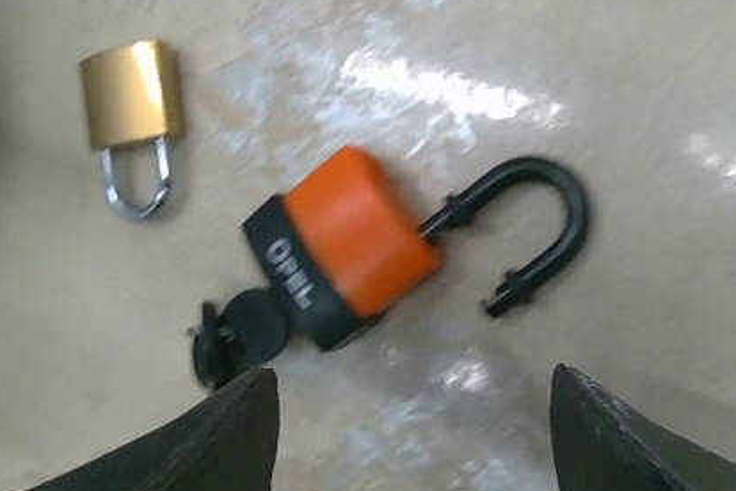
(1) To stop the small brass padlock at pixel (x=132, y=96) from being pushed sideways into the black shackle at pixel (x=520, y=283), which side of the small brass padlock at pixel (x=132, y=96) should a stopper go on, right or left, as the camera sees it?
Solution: right
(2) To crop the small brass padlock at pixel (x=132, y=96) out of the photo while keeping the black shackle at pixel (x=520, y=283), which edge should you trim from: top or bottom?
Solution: top
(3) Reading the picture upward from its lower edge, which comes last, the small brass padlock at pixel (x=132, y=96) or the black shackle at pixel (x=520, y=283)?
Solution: the small brass padlock
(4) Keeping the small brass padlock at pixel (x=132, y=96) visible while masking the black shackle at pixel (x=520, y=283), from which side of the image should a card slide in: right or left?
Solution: right
